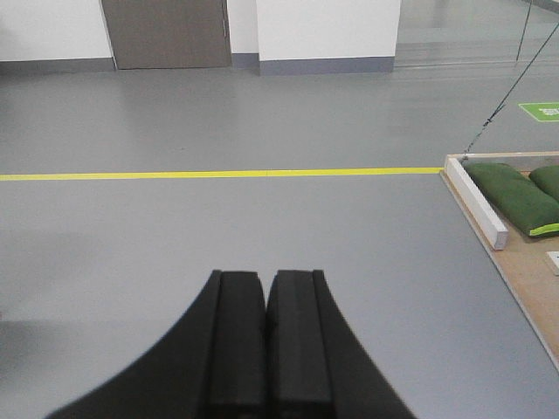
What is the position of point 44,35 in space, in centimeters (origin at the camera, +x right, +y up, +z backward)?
(-171.9, 117.9, -334.4)

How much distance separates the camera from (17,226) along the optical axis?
1.70 metres

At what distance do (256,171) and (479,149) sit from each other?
1.07 m

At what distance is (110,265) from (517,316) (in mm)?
1257

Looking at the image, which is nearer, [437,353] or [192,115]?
[437,353]

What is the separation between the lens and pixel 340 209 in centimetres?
168.3

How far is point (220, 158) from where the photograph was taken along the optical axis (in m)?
2.10

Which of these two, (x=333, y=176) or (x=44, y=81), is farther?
(x=44, y=81)

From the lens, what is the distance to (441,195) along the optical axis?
5.639 ft

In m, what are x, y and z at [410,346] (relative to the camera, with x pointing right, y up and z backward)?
(0.368, -0.412, -1.134)

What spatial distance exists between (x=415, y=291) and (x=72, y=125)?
2149 mm

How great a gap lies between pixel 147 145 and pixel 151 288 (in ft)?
3.59

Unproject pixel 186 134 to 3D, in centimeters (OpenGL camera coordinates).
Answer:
(-45.0, 29.5, -235.8)

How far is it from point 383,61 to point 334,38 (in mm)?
389

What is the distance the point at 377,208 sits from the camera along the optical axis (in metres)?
1.68

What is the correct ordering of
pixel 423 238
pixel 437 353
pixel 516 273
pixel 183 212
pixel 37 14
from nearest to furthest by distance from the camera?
pixel 437 353 → pixel 516 273 → pixel 423 238 → pixel 183 212 → pixel 37 14

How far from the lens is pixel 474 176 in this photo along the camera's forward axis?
1707 mm

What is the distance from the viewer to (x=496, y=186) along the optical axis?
1.60 m

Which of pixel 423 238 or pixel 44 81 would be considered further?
pixel 44 81

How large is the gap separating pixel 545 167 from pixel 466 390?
3.525ft

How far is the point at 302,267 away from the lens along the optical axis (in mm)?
1362

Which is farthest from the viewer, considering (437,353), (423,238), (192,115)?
(192,115)

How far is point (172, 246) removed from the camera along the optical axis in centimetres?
153.8
